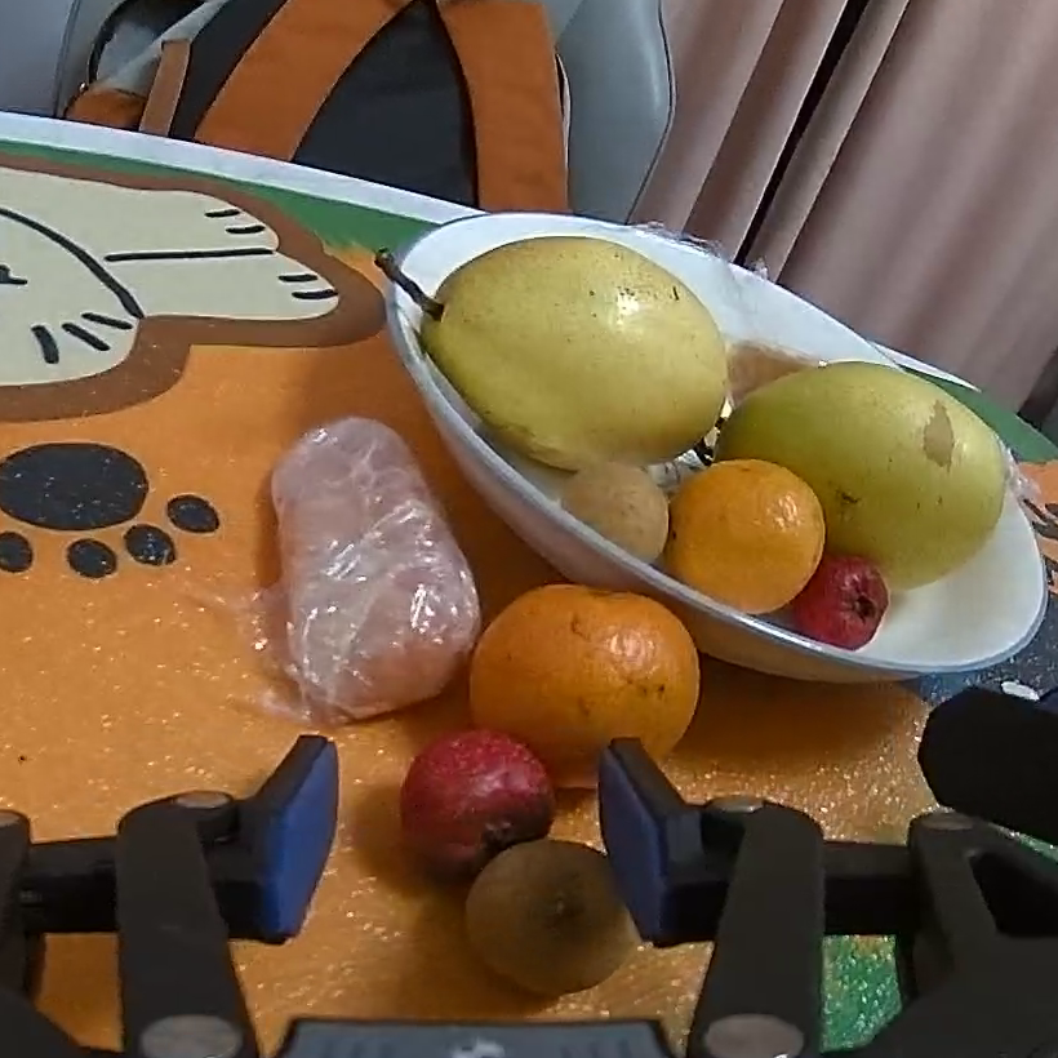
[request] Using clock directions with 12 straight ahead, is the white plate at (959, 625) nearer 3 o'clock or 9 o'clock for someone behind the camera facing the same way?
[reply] 3 o'clock
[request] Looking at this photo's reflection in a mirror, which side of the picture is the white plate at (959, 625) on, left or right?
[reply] left
